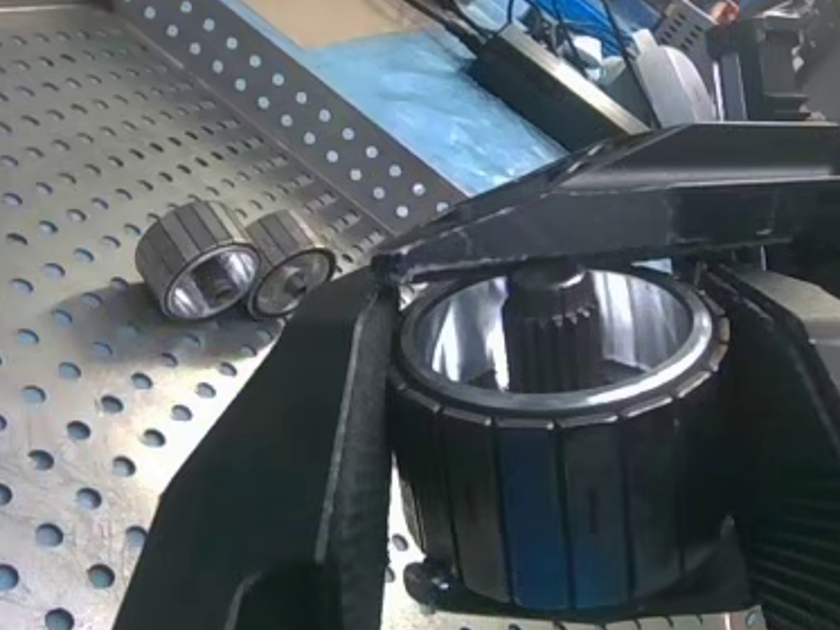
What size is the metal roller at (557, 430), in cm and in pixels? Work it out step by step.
Physical span ~ 3.7 cm
Endpoints: (555, 613), (559, 264)
Span in the image = sqrt((559 - 555)**2 + (613 - 264)**2) = 349 px
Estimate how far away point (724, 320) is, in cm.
9.5
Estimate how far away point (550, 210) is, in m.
0.10
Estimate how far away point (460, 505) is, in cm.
8.0
